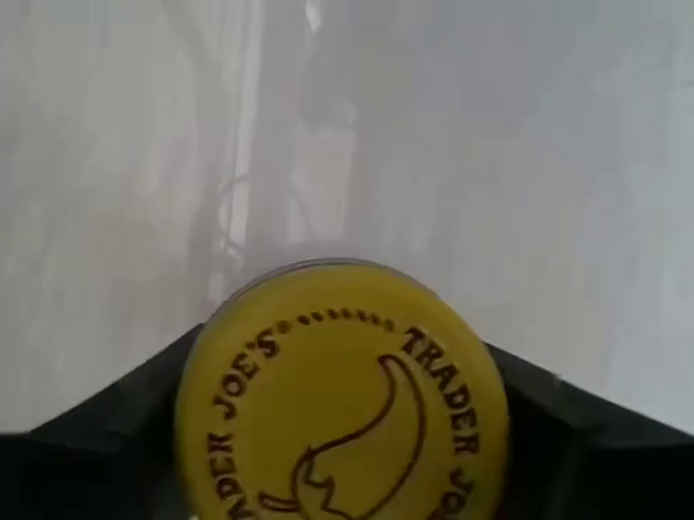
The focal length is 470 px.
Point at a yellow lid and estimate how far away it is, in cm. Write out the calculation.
Pixel: (243, 360)
Edges: (178, 390), (503, 390)
Apparent size = 503 - 178 = 325 px
True size: about 4.7 cm
Distance from the camera = focal length * true size / apparent size = 470 * 4.7 / 325 = 6.8 cm
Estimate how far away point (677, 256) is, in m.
0.168
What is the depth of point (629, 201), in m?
0.170
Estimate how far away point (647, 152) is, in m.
0.170
